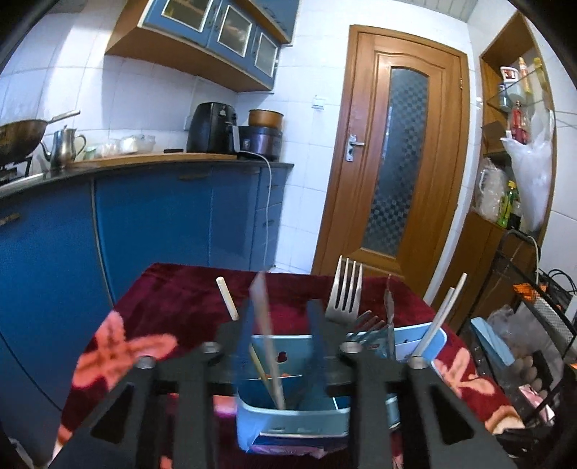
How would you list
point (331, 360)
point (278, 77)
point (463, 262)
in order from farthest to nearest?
point (278, 77)
point (463, 262)
point (331, 360)

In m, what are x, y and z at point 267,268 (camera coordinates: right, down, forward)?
(-0.117, 0.156, 1.631)

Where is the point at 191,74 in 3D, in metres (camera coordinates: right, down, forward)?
(-0.546, -1.024, 0.941)

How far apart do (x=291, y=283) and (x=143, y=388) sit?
1.244 ft

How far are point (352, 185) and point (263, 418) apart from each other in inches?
55.30

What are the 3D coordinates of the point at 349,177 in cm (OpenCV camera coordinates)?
(41.6, -44.2, 132.6)

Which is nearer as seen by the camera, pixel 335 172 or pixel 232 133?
pixel 232 133

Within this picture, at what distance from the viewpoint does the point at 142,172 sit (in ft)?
1.62

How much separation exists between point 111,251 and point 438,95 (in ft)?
5.89

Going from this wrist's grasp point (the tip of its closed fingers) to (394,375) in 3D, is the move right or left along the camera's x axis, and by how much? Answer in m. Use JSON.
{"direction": "right", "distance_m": 0.037}

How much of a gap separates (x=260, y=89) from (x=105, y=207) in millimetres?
1356

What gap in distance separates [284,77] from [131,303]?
1.62 metres

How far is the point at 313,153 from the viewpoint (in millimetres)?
1365

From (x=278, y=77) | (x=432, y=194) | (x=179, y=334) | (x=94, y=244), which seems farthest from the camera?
(x=278, y=77)

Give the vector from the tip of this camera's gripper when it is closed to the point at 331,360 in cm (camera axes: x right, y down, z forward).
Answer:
(1.7, 0.5, -6.1)

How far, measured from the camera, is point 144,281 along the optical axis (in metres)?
0.34

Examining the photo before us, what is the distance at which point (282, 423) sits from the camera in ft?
0.32

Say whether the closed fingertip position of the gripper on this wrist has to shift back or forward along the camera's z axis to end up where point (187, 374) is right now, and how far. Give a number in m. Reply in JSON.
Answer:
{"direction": "back", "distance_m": 0.072}

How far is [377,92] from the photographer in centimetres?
107.1

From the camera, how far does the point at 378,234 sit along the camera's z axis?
4.521 feet

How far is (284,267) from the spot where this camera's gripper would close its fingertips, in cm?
159.3

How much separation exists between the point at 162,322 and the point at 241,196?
829 millimetres

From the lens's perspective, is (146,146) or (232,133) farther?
(232,133)

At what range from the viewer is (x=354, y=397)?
2.03 inches

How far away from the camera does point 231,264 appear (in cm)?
111.1

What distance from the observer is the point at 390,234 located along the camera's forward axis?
134.6 centimetres

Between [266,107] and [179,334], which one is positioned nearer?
[179,334]
